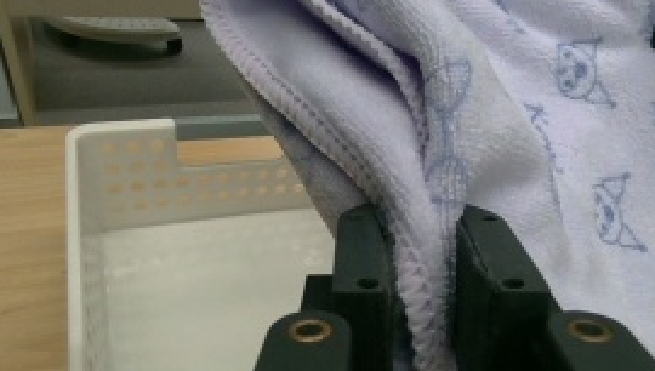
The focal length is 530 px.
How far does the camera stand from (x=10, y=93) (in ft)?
4.355

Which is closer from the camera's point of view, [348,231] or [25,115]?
[348,231]

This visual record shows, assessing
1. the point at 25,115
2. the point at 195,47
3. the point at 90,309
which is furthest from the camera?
the point at 195,47

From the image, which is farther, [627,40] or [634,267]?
[627,40]

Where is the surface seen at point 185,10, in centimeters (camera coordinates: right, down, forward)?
(-36.3, -44.9, 141.6)

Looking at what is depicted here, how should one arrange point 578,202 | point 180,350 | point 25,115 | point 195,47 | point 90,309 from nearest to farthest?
point 578,202 < point 90,309 < point 180,350 < point 25,115 < point 195,47

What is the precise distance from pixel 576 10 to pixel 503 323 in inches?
5.68

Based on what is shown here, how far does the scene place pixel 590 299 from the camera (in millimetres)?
154

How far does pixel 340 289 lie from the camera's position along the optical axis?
0.075 meters

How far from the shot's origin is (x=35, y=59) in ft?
5.640

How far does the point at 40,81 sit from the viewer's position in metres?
1.625

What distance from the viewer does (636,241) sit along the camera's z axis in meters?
0.168

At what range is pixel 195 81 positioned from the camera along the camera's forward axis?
1.763m

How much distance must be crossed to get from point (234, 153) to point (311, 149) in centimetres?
33.8

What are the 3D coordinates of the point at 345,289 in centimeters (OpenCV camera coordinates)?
(0.3, 1.5, 7.5)

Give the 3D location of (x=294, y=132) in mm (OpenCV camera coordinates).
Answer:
(-6, -10, 106)

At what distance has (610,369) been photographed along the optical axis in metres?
0.059

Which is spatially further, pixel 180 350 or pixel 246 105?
pixel 246 105

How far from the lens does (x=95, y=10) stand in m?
1.321

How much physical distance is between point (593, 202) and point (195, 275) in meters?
0.273

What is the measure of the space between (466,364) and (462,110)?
0.148 feet

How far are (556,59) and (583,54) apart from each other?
0.012m

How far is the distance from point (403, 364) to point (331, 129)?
0.044 metres
